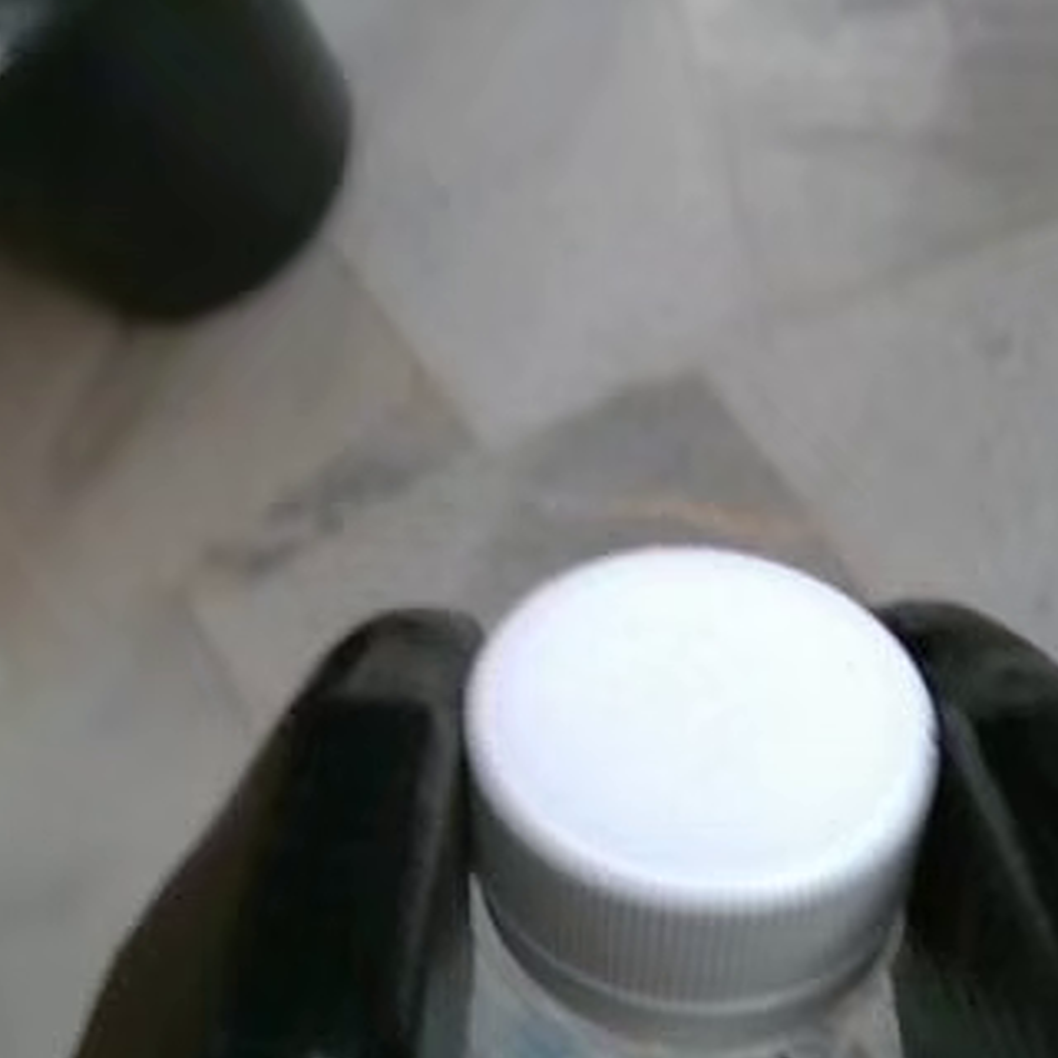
Input: How broad is the white cap at 699,729?
Output: 2.5 cm
Input: Guess how far the white cap at 699,729 is from the lens.
Output: 8.0 cm
